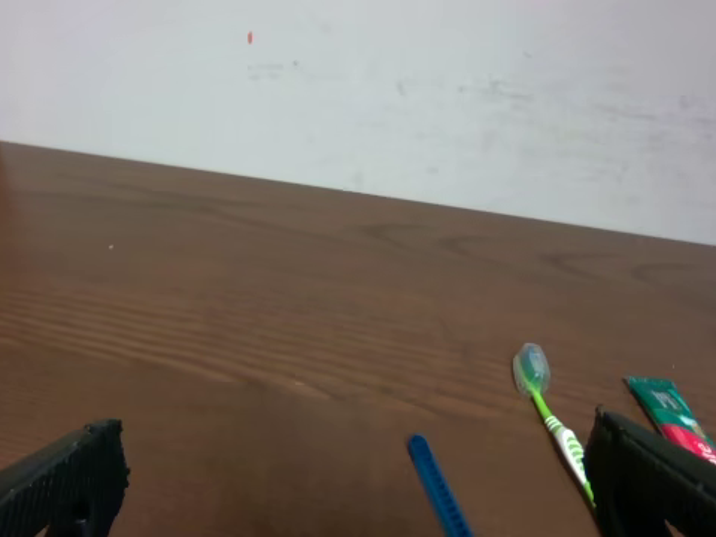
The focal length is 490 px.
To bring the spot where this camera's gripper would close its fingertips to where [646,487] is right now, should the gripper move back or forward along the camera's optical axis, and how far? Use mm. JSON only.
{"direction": "back", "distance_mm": 22}

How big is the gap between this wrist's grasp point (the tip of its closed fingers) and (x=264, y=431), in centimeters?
21.9

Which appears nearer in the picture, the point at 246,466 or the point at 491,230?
the point at 246,466

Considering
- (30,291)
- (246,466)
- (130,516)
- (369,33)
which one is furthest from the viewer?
(369,33)

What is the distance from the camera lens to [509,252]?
53.0 cm

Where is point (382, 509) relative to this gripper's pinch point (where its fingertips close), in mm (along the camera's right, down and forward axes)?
(16, 97, 167)

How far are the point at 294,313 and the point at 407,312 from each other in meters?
0.097

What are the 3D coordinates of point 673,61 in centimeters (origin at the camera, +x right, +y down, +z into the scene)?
(32.9, -21.6, 51.0)

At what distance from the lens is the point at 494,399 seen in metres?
0.342

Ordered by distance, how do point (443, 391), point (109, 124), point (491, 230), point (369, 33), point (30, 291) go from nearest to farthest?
point (443, 391) < point (30, 291) < point (369, 33) < point (491, 230) < point (109, 124)

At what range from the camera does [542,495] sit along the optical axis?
28.1 centimetres

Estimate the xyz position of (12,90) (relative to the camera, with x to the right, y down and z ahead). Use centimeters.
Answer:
(-44.3, -22.9, 60.4)

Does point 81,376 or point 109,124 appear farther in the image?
point 109,124

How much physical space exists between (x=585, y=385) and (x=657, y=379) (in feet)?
0.169

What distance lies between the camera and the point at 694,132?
1.781ft

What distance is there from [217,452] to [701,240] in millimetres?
622

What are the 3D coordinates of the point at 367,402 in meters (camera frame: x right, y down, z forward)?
(0.006, 0.090, 0.326)

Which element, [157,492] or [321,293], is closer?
[157,492]

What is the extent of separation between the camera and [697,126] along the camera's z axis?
540 mm

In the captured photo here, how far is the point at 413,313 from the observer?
417 mm

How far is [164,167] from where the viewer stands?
62.2cm

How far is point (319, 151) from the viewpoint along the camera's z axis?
0.601 metres

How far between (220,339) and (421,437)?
0.164 m

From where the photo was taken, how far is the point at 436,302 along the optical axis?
43.6 centimetres

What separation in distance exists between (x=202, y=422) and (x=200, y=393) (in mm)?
25

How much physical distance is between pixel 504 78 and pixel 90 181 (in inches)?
19.42

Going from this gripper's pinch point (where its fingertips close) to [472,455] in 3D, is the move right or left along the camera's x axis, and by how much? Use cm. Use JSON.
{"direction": "right", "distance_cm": 7.3}
